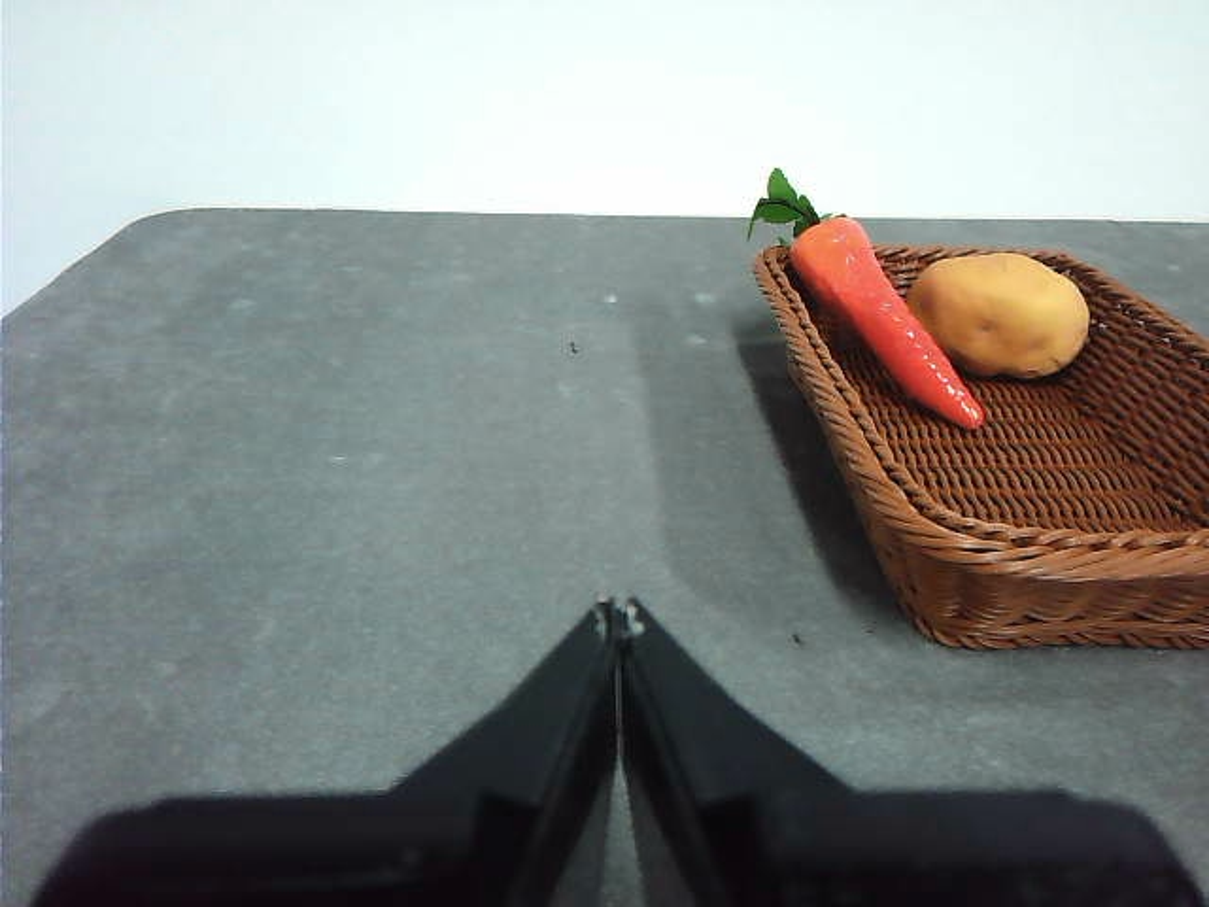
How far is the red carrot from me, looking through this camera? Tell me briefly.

Somewhere near 450mm.

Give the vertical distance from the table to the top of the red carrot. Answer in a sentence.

It reaches 79mm.

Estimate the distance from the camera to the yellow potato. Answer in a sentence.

It's 433mm away.

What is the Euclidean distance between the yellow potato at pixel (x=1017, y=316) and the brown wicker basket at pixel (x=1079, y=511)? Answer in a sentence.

The distance is about 118mm.

